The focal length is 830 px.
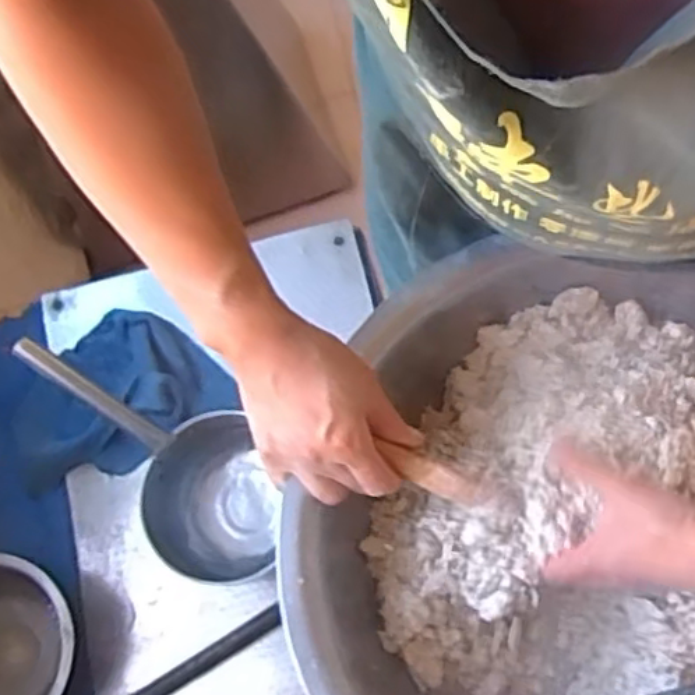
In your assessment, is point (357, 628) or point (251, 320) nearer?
point (251, 320)

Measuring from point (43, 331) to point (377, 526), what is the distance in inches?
20.82

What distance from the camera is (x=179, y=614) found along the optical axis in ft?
2.890

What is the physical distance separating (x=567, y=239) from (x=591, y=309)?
0.575 feet

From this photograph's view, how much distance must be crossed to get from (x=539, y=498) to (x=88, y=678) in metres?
0.560

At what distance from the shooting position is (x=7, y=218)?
1.321 m

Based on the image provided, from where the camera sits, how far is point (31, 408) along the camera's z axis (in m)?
0.945

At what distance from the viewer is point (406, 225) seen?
2.057 feet

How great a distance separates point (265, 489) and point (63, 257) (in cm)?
71.5

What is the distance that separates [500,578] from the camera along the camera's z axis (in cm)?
56.5

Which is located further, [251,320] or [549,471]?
[549,471]

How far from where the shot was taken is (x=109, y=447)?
0.922 metres

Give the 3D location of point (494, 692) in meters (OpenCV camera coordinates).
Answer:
(0.113, 0.258, 0.597)

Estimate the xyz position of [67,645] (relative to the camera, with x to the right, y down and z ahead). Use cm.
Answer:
(-25.7, 28.5, 82.5)

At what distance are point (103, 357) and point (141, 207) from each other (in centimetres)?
50.8

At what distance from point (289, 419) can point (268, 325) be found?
6.1 centimetres

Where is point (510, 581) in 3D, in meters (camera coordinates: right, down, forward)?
(0.116, 0.163, 0.559)

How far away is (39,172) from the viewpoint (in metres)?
1.422

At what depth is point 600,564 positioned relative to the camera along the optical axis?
510 millimetres

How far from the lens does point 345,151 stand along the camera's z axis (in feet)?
5.106
